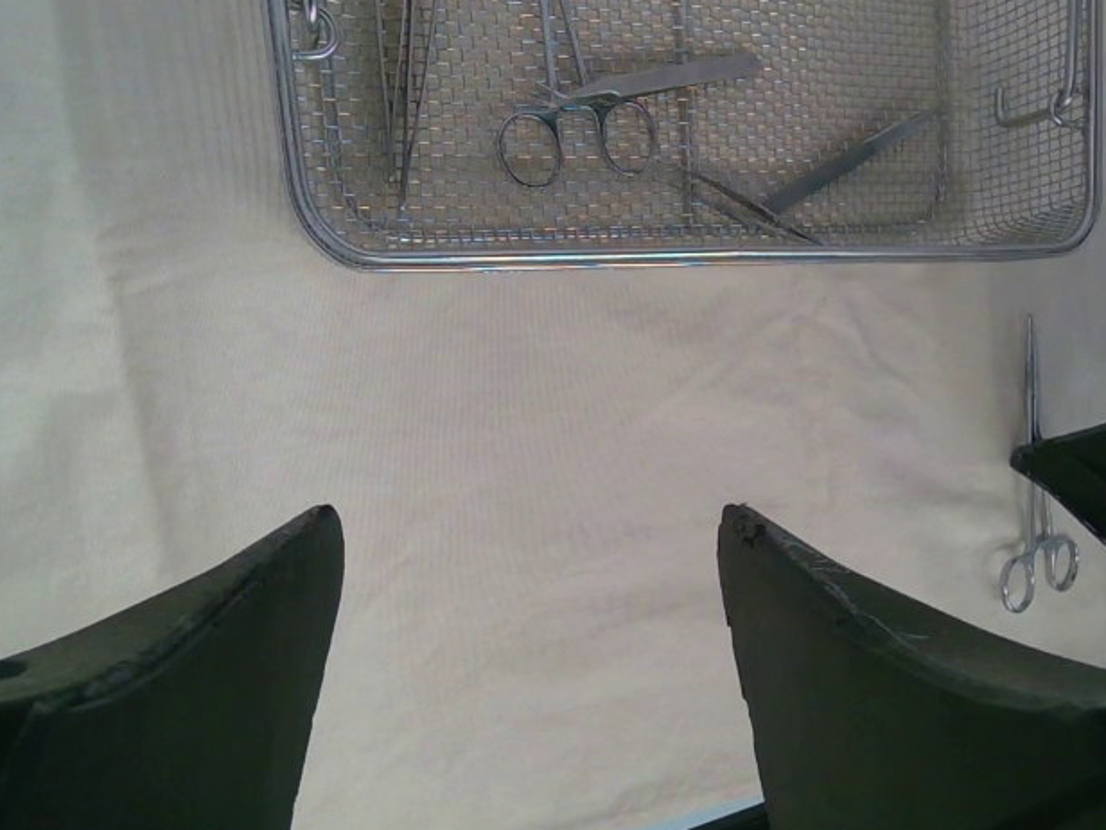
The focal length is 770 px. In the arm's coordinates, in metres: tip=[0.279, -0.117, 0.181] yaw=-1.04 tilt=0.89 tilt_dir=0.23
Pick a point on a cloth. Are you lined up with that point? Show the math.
Cloth: pixel (97, 376)
Where the gripper would land, going straight down: (390, 455)
Gap right in the picture ≈ -0.103 m
Gap up in the picture ≈ 0.032 m
Picture right, in the arm's axes = (cos(yaw), sin(yaw)) = (cos(-1.04), sin(-1.04)) = (0.506, -0.862)
Picture up, in the arm's axes = (-sin(yaw), cos(yaw)) = (0.862, 0.506)
Move = gap right × picture right + gap up × picture up = -0.103 × (0.506, -0.862) + 0.032 × (0.862, 0.506) = (-0.025, 0.105) m
Goal = tip + move = (0.279, -0.117) + (-0.025, 0.105) = (0.254, -0.012) m
Length of the move = √((-0.025)² + 0.105²) = 0.108 m
Lined up (within 0.02 m)? 0.108 ≥ 0.02, so no
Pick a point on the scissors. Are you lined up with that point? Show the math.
Scissors: pixel (1049, 547)
Where the gripper would land, going straight down: (390, 455)
Gap right in the picture ≈ 0.376 m
Gap up in the picture ≈ -0.065 m
Picture right, in the arm's axes = (cos(yaw), sin(yaw)) = (cos(-1.04), sin(-1.04)) = (0.506, -0.862)
Picture up, in the arm's axes = (-sin(yaw), cos(yaw)) = (0.862, 0.506)
Move = gap right × picture right + gap up × picture up = 0.376 × (0.506, -0.862) + (-0.065) × (0.862, 0.506) = (0.134, -0.357) m
Goal = tip + move = (0.279, -0.117) + (0.134, -0.357) = (0.413, -0.474) m
Length of the move = √(0.134² + (-0.357)²) = 0.381 m
Lined up (within 0.02 m)? 0.381 ≥ 0.02, so no
